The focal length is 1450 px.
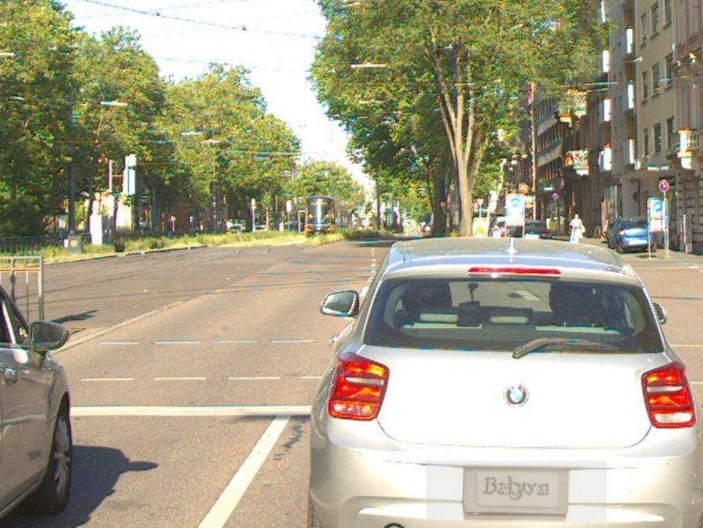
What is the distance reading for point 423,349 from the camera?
594cm

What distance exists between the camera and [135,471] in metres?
8.90

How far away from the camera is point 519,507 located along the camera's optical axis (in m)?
6.35

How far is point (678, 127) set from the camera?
63.2m

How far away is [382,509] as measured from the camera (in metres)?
5.88

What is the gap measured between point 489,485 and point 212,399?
6683 mm

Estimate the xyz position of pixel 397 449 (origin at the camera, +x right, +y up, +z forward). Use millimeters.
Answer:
(190, -722, 5950)

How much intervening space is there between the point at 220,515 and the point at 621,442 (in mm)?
2520

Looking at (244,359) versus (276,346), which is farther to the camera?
(276,346)

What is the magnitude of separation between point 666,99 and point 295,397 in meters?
56.6

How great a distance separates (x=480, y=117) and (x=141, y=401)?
192 ft

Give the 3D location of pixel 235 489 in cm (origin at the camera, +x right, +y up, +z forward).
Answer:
(-65, -121, 831)

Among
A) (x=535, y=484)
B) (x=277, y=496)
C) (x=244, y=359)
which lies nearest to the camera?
(x=535, y=484)

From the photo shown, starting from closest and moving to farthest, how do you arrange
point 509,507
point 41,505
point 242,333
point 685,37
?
point 509,507 < point 41,505 < point 242,333 < point 685,37

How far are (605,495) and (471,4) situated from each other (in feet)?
190

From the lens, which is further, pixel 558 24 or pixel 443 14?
pixel 443 14

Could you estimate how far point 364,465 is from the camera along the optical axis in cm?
588

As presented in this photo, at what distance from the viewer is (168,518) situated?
24.9 ft

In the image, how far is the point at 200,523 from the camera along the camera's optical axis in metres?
7.43

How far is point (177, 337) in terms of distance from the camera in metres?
18.3

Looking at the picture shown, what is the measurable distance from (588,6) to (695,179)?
50.1 feet

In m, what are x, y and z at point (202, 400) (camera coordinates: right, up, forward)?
(-1.23, -1.08, 12.25)
